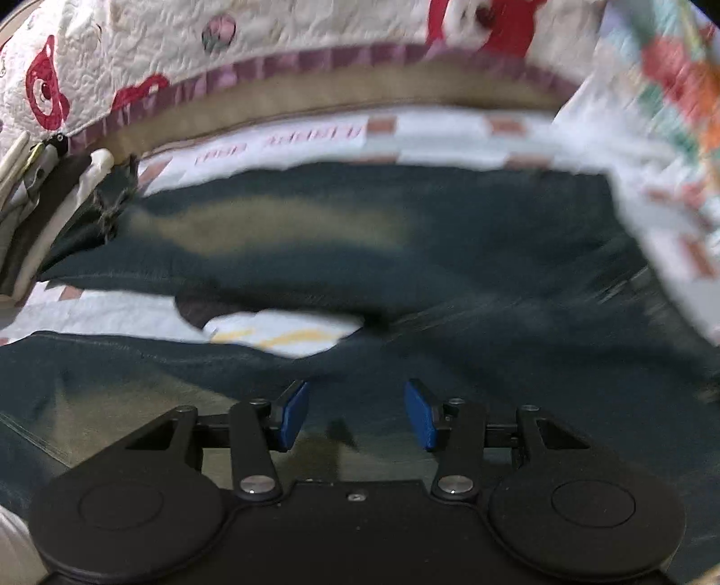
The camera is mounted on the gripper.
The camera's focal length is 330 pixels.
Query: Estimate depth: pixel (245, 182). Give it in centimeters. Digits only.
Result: 37.3
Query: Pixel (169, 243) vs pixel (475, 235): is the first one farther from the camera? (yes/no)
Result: Yes
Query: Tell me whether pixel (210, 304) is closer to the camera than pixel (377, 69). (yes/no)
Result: Yes
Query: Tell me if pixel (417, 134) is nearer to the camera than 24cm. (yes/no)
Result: No
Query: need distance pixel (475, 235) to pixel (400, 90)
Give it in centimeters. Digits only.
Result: 37.3
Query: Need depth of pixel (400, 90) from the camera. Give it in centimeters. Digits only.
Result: 47.4
